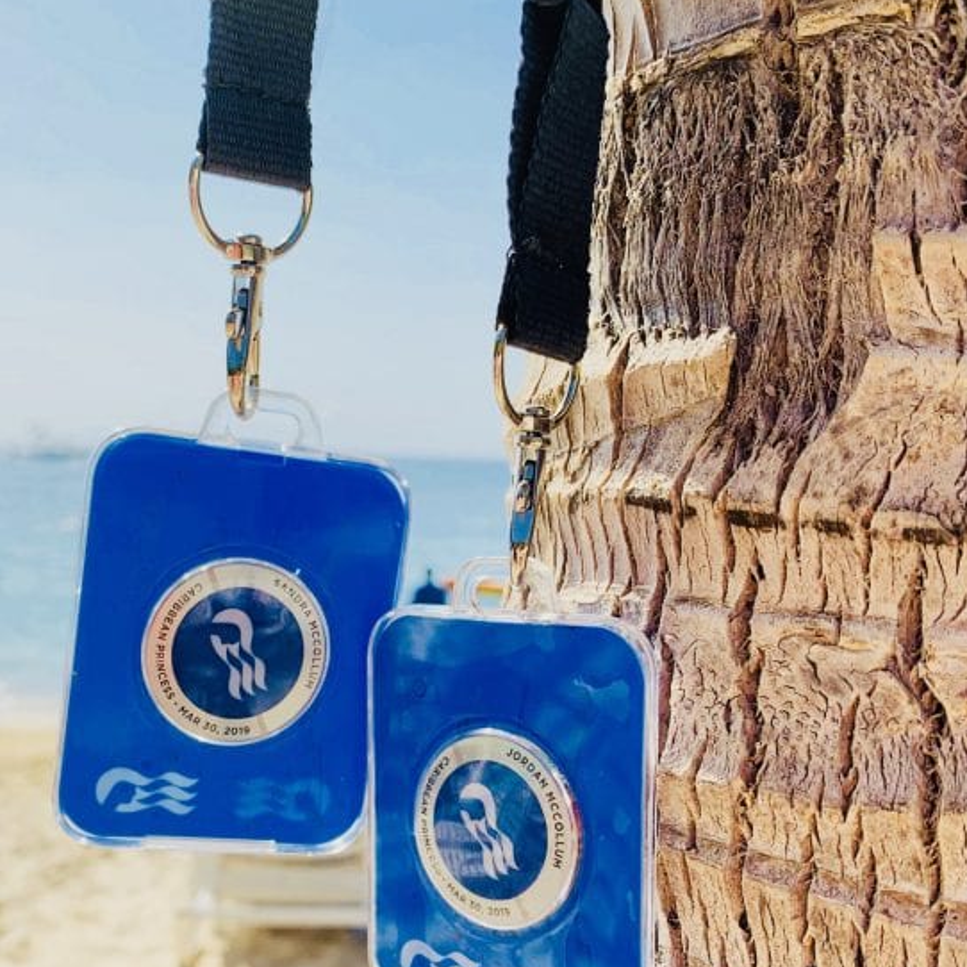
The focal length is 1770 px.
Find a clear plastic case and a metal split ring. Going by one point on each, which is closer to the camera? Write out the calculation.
Clear plastic case: pixel (516, 825), depth ≈ 30.0 cm
Metal split ring: pixel (243, 241), depth ≈ 34.1 cm
Comparison: 30.0 < 34.1
Closer: clear plastic case
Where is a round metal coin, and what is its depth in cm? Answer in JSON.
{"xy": [498, 830], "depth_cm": 30.2}
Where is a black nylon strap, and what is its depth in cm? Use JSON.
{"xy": [552, 179], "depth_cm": 32.9}
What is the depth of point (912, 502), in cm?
27.1
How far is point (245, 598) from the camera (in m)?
0.340
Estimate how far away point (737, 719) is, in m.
0.289
